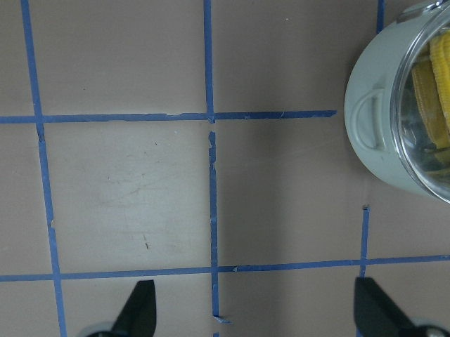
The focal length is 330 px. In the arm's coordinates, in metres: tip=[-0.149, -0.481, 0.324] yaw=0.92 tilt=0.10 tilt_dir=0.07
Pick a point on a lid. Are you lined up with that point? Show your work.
Lid: pixel (420, 101)
Going straight down, the gripper lands at: (221, 169)
Error right in the picture ≈ 0.278 m
Error up in the picture ≈ 0.097 m
Picture right, in the arm's axes = (cos(yaw), sin(yaw)) = (cos(0.92), sin(0.92)) = (0.606, 0.796)
Picture up, in the arm's axes = (-sin(yaw), cos(yaw)) = (-0.796, 0.606)
Move = error right * picture right + error up * picture up = 0.278 * (0.606, 0.796) + 0.097 * (-0.796, 0.606) = (0.091, 0.280) m
Target = tip + move = (-0.149, -0.481) + (0.091, 0.280) = (-0.058, -0.201) m
Length of the move = sqrt(0.091^2 + 0.280^2) = 0.294 m
Lined up (within 0.02 m)? 0.294 >= 0.02, so no
